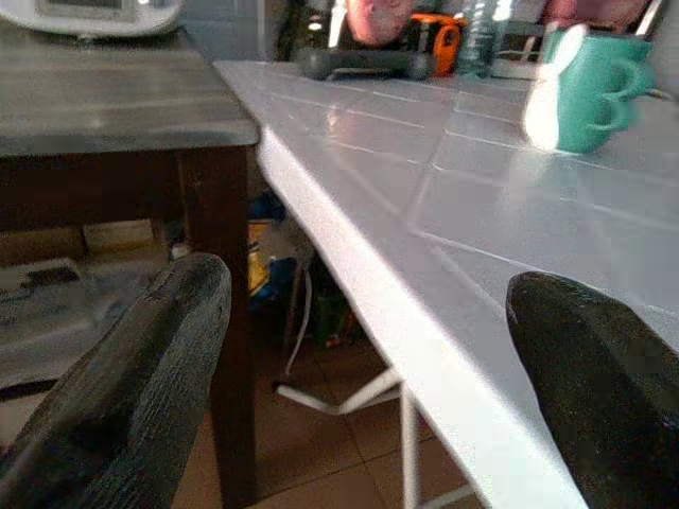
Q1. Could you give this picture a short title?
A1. Gripper Between Two Tables

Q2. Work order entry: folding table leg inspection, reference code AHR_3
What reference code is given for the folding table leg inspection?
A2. The reference code for the inspection is AHR_3.

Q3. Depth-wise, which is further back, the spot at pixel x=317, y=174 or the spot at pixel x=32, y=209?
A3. spot at pixel x=32, y=209

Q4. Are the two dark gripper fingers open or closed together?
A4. Open, spread apart

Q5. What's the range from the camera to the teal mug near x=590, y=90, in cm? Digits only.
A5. 33.3

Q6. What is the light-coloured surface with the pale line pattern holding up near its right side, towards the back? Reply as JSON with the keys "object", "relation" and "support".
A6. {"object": "teal mug", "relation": "on", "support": "white table"}

